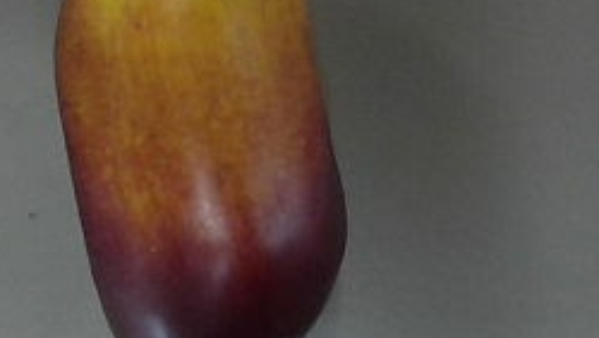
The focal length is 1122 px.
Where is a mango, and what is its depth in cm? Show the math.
Location: (202, 128)
Opposite edges: (67, 153), (324, 105)
Span in pixels = sqrt((324 - 67)^2 + (153 - 105)^2) = 261 px
True span ≈ 6.4 cm
Distance from the camera = focal length * true span / span in pixels = 1122 * 6.4 / 261 = 27.5 cm
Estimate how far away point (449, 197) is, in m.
0.316
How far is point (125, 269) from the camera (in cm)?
26.6
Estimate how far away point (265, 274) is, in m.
0.264
